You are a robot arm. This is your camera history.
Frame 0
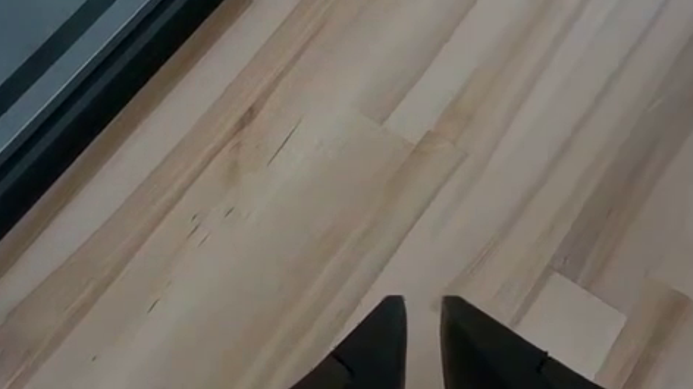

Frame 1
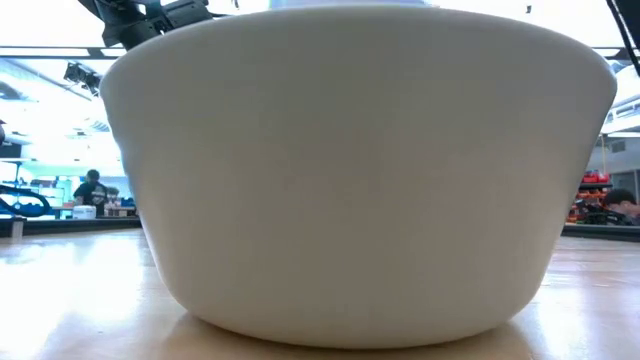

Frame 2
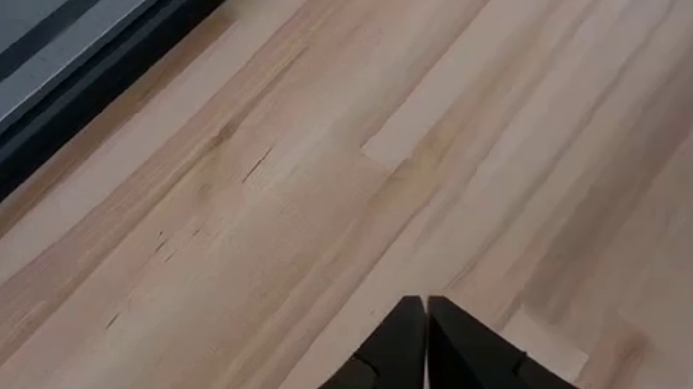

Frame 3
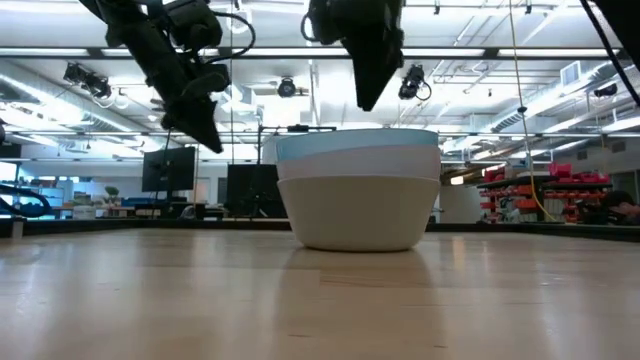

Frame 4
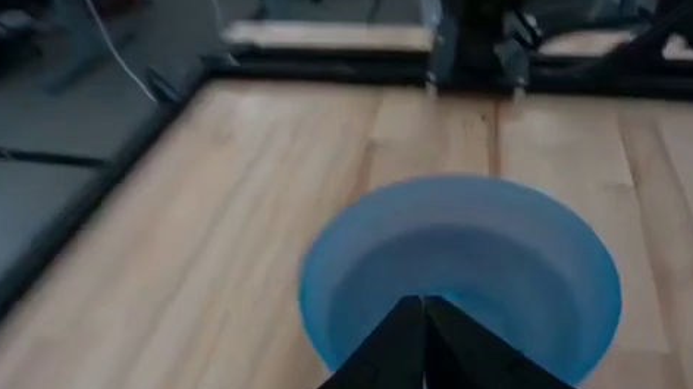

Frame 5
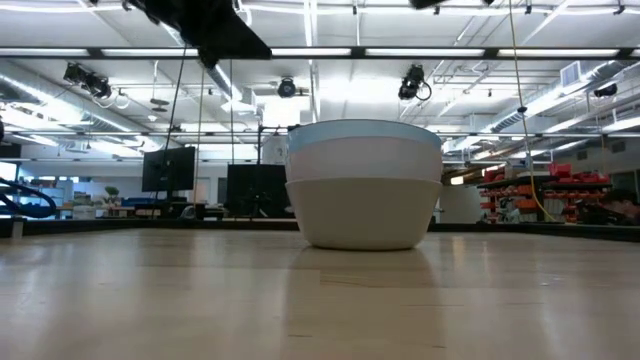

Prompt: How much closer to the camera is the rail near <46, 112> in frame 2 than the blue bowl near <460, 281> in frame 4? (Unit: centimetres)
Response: 9.0 cm

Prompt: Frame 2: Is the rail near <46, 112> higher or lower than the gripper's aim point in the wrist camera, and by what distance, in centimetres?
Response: 3.5 cm up

